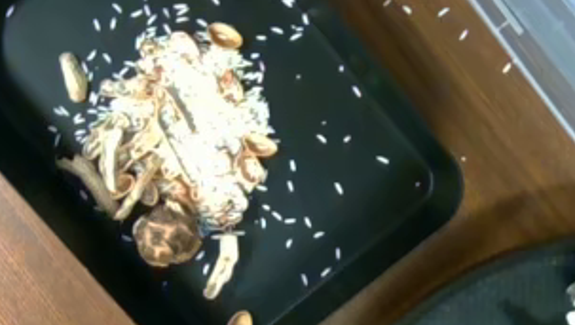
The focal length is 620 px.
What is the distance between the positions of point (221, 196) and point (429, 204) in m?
0.121

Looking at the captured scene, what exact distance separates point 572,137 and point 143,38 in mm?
252

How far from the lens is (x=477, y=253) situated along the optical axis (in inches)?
13.93

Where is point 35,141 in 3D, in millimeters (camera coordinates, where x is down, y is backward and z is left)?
(-11, -376, 148)

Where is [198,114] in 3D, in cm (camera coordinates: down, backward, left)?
(-2.6, -36.3, 5.1)

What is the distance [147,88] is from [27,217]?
4.24 inches

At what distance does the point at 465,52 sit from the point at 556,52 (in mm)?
50

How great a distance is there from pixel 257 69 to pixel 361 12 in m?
0.067

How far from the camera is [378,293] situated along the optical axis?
36.0 cm

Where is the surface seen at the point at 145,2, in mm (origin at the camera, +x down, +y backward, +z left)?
(-89, -366, 80)

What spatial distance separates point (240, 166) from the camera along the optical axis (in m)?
0.362

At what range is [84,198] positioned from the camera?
1.222 feet

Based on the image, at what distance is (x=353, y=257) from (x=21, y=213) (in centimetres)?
20.1

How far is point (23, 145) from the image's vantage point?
0.377 m

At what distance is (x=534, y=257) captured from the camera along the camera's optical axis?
33.9 cm

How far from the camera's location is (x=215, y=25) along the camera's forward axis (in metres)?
0.362

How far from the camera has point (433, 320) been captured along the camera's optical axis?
35.2 cm

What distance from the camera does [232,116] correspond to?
1.187ft
